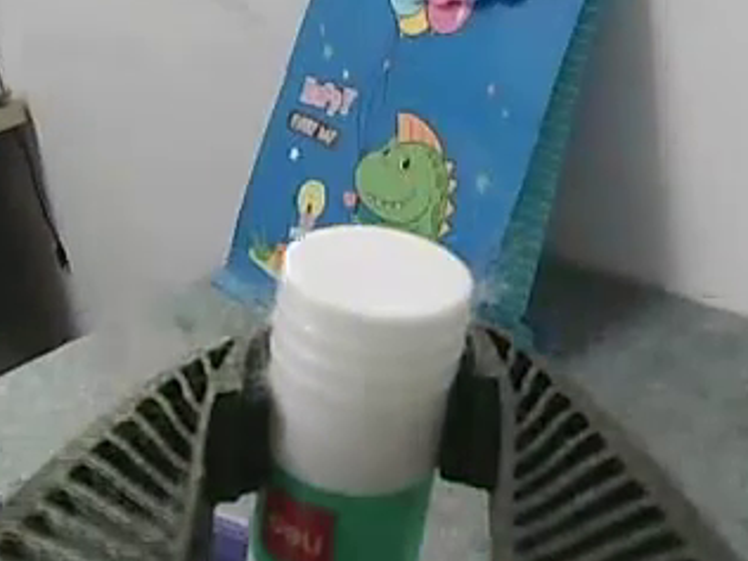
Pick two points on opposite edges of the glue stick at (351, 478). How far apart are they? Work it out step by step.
Physical size ≈ 1.7 cm
Edges: (272, 464), (428, 492)
Apparent size = √((428 - 272)² + (492 - 464)²) = 158 px
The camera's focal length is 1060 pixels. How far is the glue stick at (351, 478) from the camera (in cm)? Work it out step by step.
Depth = focal length × physical size / apparent size = 1060 × 1.7 / 158 = 11.4 cm
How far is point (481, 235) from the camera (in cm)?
48.4
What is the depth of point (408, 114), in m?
0.53
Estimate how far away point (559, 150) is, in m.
0.49
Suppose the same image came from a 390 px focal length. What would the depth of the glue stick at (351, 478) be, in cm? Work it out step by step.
Depth = focal length × physical size / apparent size = 390 × 1.7 / 158 = 4.2 cm
